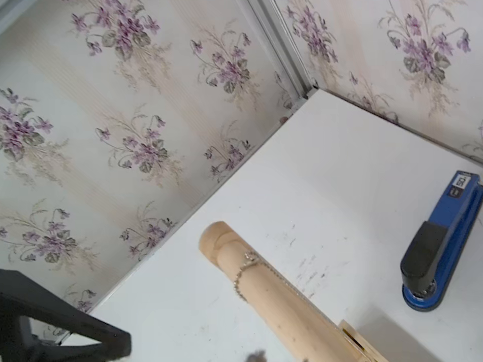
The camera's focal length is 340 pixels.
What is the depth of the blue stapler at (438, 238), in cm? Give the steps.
Physical size ≈ 15.3 cm
Edges: (410, 307), (466, 172)
Apparent size = √((466 − 410)² + (307 − 172)²) = 146 px
Distance = focal length × physical size / apparent size = 340 × 15.3 / 146 = 35.6 cm
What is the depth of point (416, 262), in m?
0.34
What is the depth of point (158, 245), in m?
0.74
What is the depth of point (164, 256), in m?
0.62
